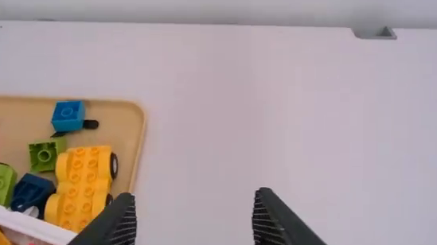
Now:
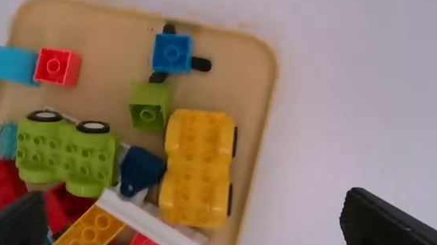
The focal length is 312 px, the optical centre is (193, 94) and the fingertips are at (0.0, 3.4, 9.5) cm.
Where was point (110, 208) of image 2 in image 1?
out of view
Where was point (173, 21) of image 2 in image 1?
[72, 99]
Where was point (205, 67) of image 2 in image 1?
[94, 125]
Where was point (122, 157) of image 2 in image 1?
[16, 183]
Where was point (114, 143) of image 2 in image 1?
[11, 173]
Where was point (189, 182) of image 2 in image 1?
[74, 198]
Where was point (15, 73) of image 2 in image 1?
out of view
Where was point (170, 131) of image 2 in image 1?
[60, 160]
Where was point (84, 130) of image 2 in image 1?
out of view
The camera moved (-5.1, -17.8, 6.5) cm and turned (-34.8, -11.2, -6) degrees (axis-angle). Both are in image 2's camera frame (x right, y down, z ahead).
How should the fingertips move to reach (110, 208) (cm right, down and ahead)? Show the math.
In image 1: out of view, so can't triangulate
Depth ≈ 24.5 cm
Right of the camera ≈ -6.6 cm
Down from the camera ≈ 9.1 cm
Offset = (right, down, depth) - fingertips = (-6.6, 9.1, 24.5) - (0.0, 3.4, 9.5) = (-6.6, 5.7, 15.0) cm
Would the fingertips close on that exact spot? no
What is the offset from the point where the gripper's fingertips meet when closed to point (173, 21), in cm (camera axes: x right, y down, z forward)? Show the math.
In image 1: (72, 99)
Lens distortion: small
With the camera's turn undone = (72, 99) rotated by (34.8, 11.2, 6) degrees = (133, -122)
Parallax in y = -122 - 21 = -143 px
Pixels from centre = -122 - 94 = -216 px
Depth = (focal length · move down - pixels from centre · move ahead) / parallax = (312 · (-17.8) - (-216) · 6.5) / (-143) = (-5553.6 - (-1404)) / (-143) = -4149.6 / (-143) = 29.0 cm
Right of the camera = (x - centre x) · depth / focal length = (173 - 193) · 29.0 / 312 = -1.9 cm
Down from the camera = (y - centre y) · depth / focal length = (21 - 94) · 29.0 / 312 = -6.8 cm
Offset = (right, down, depth) - fingertips = (-1.9, -6.8, 29.0) - (0.0, 3.4, 9.5) = (-1.9, -10.2, 19.5) cm
Would the fingertips close on that exact spot? no
